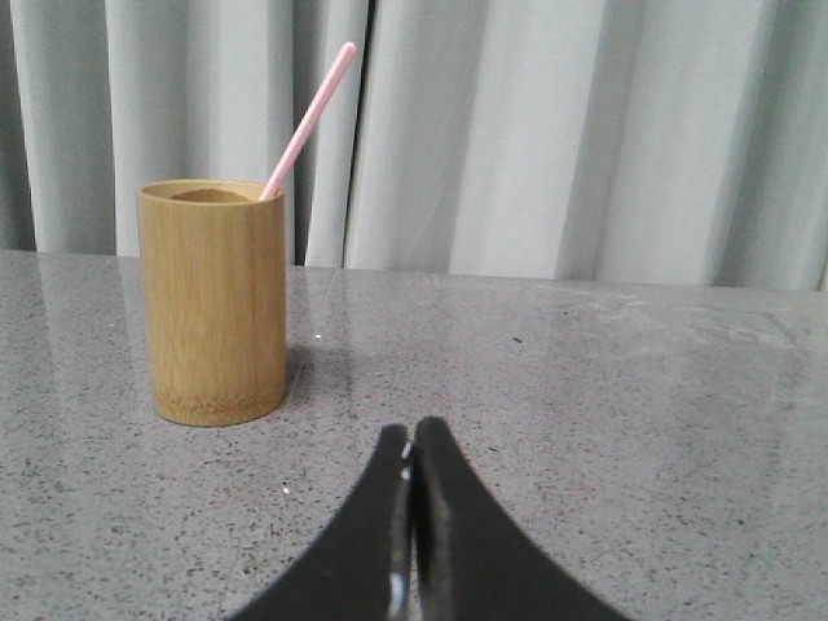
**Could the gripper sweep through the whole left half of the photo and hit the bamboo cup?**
Yes

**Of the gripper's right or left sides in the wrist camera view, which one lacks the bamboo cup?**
Right

